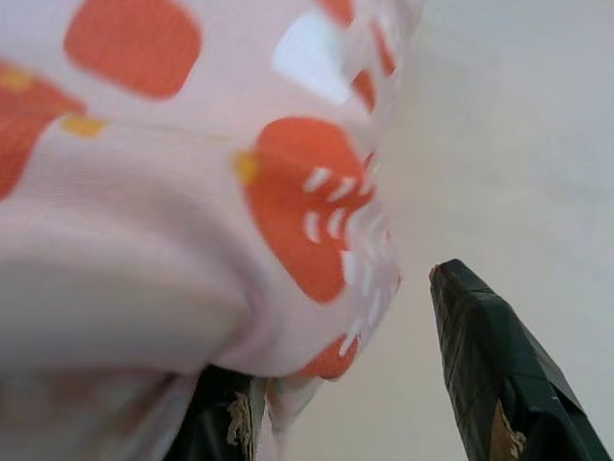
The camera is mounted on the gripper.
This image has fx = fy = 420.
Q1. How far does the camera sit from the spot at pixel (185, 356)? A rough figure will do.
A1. 7 cm from the camera.

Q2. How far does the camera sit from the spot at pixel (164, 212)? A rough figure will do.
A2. 6 cm from the camera.

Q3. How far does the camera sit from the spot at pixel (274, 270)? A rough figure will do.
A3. 6 cm from the camera.

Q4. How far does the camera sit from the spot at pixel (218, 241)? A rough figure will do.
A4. 6 cm from the camera.

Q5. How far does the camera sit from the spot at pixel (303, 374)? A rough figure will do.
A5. 7 cm from the camera.

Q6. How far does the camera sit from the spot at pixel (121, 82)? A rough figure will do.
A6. 6 cm from the camera.

